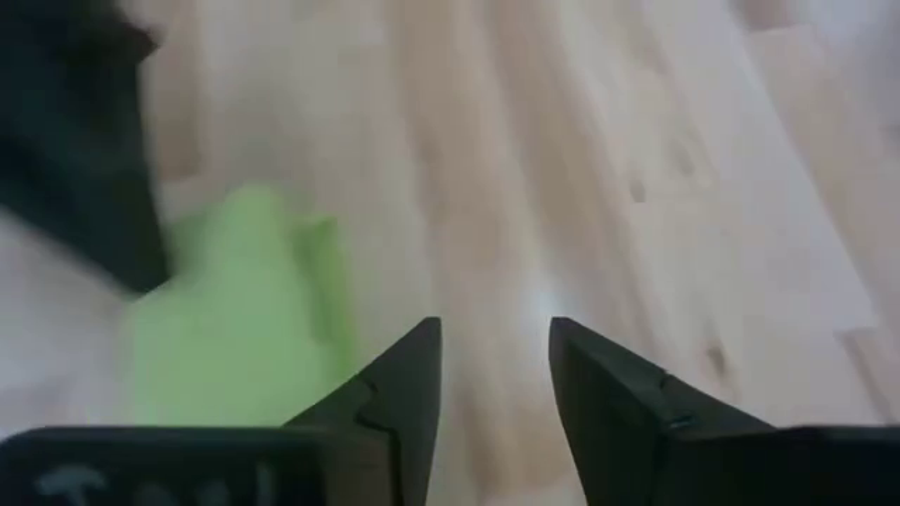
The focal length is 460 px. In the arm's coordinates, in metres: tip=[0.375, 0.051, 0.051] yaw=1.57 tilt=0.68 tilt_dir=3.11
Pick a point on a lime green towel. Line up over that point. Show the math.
Lime green towel: pixel (242, 329)
Going straight down, the gripper lands at: (474, 359)
Offset right in the picture ≈ -0.088 m
Offset up in the picture ≈ 0.010 m
Picture right, in the arm's axes = (cos(yaw), sin(yaw)) = (cos(1.57), sin(1.57)) = (0.001, 1.000)
Picture up, in the arm's axes = (-sin(yaw), cos(yaw)) = (-1.000, 0.001)
Move = offset right · picture right + offset up · picture up = -0.088 · (0.001, 1.000) + 0.010 · (-1.000, 0.001) = (-0.010, -0.088) m
New position = tip + move = (0.375, 0.051) + (-0.010, -0.088) = (0.365, -0.037) m
Length of the move = √((-0.010)² + (-0.088)²) = 0.089 m
Lined up before moving (within 0.02 m)? 0.089 ≥ 0.02, so no
